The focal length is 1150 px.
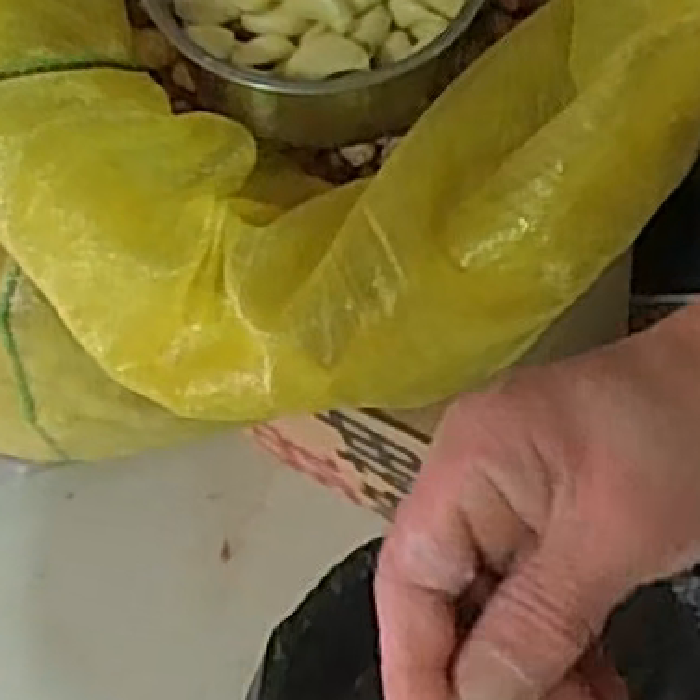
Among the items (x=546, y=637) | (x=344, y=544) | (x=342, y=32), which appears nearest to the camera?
(x=546, y=637)

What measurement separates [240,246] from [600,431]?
154 mm

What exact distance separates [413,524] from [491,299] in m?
0.120

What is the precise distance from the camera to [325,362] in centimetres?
38.4

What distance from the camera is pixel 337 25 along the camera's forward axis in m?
0.422

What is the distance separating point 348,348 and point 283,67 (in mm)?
117

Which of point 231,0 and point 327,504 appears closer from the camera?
point 231,0

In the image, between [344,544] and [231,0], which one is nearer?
[231,0]

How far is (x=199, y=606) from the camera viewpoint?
858 mm

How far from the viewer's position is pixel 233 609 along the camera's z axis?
0.849 metres

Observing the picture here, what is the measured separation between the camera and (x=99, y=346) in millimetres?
396

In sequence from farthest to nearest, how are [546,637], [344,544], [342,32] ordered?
[344,544]
[342,32]
[546,637]

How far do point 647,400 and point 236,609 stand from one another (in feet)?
2.020

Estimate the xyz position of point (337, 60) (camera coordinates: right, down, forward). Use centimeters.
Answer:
(-0.4, -10.6, 41.7)

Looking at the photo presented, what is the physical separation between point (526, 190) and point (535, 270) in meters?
0.028

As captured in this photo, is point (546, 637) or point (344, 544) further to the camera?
point (344, 544)

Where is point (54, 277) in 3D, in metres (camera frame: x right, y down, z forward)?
(-0.095, -0.024, 0.389)

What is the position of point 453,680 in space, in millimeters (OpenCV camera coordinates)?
(26, 80, 284)

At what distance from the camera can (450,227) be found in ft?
1.309

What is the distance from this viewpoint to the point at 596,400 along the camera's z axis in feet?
0.919

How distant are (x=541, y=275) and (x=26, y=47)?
0.189m

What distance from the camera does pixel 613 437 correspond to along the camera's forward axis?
0.274 m

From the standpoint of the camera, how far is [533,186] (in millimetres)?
384
